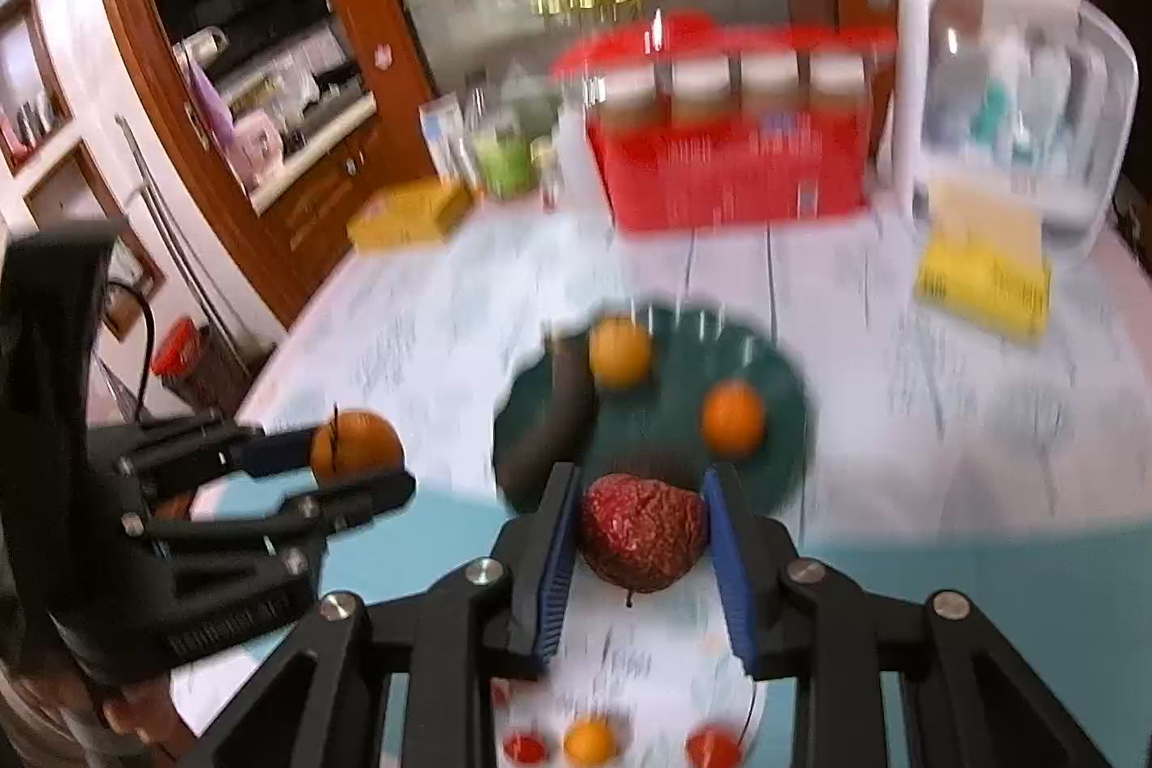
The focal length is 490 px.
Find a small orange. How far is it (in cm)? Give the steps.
Location: (731, 406)
Opposite edges: (701, 419), (765, 419)
Size in the image = 765 - 701 = 64 px
Actual size ≈ 4.5 cm
Distance = focal length × actual size / size in the image = 490 × 4.5 / 64 = 34.5 cm
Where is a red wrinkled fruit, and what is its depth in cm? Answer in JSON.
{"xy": [714, 753], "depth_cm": 20.3}
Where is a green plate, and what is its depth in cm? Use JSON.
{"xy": [647, 428], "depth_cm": 38.0}
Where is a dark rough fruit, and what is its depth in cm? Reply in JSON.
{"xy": [642, 534], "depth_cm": 10.5}
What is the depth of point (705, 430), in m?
0.35
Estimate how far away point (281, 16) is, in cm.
133.8
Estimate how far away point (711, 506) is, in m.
0.11
